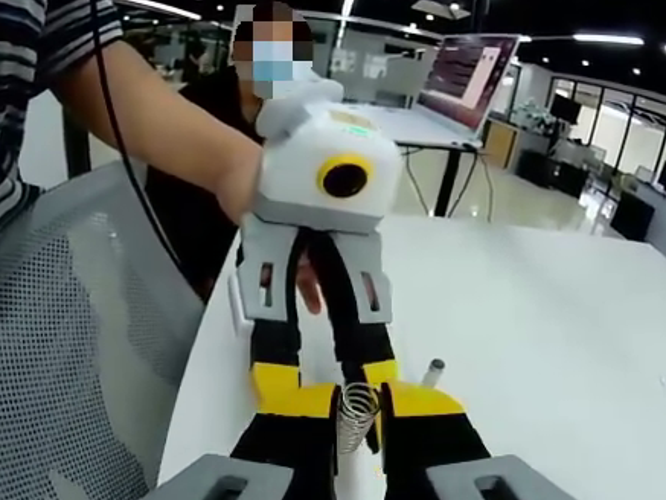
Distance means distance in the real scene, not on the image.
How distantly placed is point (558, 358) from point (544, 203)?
4178 millimetres

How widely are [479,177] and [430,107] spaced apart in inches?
145.66

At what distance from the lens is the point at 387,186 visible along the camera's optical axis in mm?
169

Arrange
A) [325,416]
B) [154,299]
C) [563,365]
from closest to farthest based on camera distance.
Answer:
[325,416] < [154,299] < [563,365]

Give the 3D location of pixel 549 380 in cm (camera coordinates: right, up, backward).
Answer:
(23.1, -14.3, -27.2)

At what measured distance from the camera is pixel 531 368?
0.947 ft

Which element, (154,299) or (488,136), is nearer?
(154,299)

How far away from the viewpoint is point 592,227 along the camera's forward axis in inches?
122.75

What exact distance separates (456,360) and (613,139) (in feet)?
20.36

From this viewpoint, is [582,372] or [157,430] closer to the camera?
[157,430]

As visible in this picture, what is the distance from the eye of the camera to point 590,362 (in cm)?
29.0

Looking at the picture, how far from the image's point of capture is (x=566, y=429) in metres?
0.21

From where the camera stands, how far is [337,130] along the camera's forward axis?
15.0 centimetres

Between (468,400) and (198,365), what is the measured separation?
0.25 m

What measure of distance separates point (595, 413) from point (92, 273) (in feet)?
1.59

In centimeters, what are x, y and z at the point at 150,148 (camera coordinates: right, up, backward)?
(-15.9, 8.6, -23.8)

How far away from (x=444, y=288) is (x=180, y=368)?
32.9cm

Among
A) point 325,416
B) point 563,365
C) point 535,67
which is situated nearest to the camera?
point 325,416

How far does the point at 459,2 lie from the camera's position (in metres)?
3.65

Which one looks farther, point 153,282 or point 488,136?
point 488,136

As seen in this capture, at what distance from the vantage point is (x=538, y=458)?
0.634 ft

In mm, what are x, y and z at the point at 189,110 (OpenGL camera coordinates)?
(-125, 119, -242)

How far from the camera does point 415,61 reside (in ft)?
15.97
